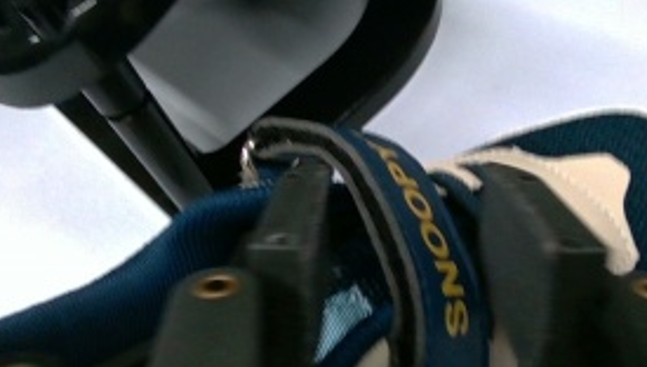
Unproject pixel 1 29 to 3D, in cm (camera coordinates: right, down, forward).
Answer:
(-8.7, -4.2, 14.2)

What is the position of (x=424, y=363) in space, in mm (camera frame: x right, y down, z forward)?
(16, 28, 80)

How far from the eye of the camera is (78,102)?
28.1 centimetres

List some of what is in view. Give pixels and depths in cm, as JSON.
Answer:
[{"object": "navy strap", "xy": [419, 236], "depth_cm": 8.8}]

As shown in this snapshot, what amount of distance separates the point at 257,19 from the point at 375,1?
7.5 centimetres

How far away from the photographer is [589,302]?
0.070 meters

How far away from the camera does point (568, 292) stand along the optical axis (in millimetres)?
69

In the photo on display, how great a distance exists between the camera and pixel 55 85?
0.459 feet

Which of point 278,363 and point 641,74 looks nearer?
point 278,363

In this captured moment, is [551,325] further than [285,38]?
No

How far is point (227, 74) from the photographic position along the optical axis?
0.280 m

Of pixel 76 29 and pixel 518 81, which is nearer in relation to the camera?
pixel 76 29

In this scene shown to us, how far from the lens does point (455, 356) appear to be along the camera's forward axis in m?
0.082

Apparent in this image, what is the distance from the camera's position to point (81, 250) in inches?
9.26

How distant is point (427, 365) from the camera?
0.080 metres

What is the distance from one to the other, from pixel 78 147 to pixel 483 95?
0.685ft

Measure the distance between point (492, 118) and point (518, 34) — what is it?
0.055 m

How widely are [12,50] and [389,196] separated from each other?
0.360 ft
